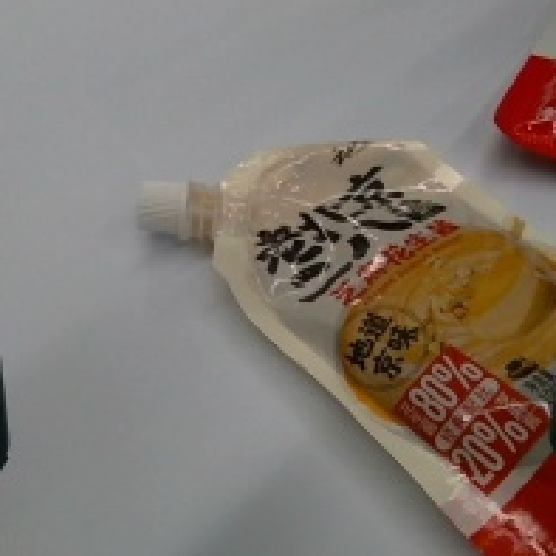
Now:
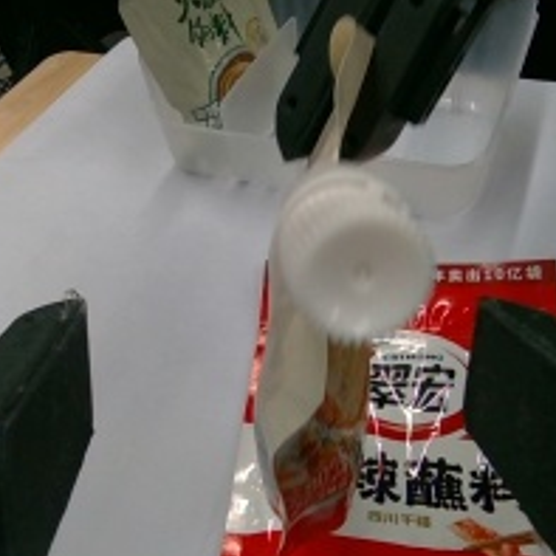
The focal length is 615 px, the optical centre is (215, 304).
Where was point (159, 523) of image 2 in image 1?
[448, 48]
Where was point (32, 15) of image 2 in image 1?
out of view
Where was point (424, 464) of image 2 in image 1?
out of view
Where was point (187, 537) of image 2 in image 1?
[478, 62]
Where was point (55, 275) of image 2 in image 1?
out of view
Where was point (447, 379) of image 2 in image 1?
out of view
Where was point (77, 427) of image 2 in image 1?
on the gripper
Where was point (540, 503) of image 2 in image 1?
on the gripper
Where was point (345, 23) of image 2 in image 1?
moved
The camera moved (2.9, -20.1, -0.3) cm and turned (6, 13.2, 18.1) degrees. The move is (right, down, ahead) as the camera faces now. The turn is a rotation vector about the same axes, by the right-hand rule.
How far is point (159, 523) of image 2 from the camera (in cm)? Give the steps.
Same point in image 1: (448, 48)
Lens distortion: small
Without the rotation = (448, 48) rotated by (-6, -13.2, -18.1) degrees = (220, 96)
Shift in y = 96 - 523 = -427 px
Pixels from centre = 96 - 304 = -208 px
Depth = (focal length * move down - pixels from centre * move ahead) / shift = (615 * (-20.1) - (-208) * (-0.3)) / (-427) = (-12361.5 - 62.4) / (-427) = -12423.9 / (-427) = 29.1 cm
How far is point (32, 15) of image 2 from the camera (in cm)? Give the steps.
Same point in image 1: out of view, so can't triangulate
Depth by eye ≈ 132.4 cm
